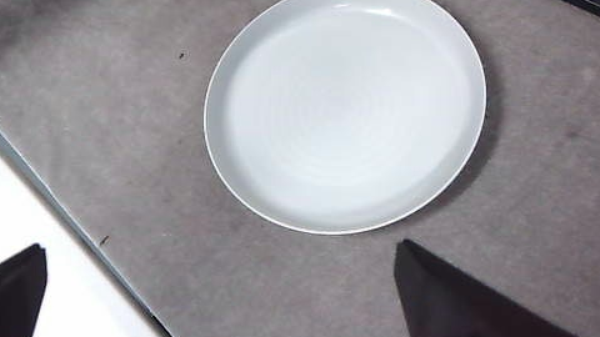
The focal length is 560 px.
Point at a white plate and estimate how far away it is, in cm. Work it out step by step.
Position in the image: (345, 100)
Opposite edges: (205, 107), (484, 107)
Size in pixels = 484 - 205 = 279 px
Real size ~ 18.5 cm
Distance = focal length * real size / size in pixels = 560 * 18.5 / 279 = 37.1 cm
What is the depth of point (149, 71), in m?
0.469
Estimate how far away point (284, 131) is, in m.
0.398
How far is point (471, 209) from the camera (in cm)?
33.6
